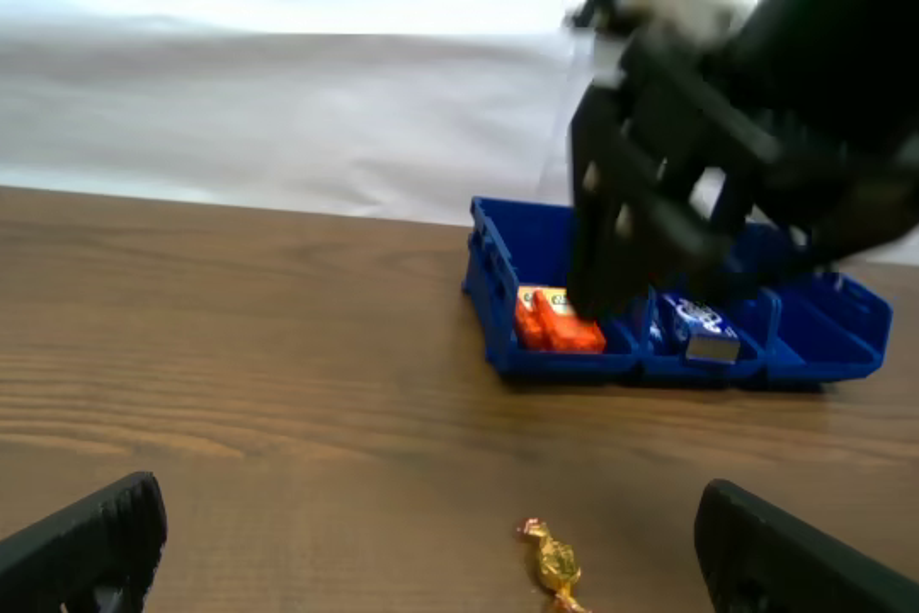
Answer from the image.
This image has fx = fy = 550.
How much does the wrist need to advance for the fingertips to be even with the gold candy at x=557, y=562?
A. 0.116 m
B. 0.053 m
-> A.
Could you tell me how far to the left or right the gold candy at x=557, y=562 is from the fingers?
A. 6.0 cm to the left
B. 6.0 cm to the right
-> B.
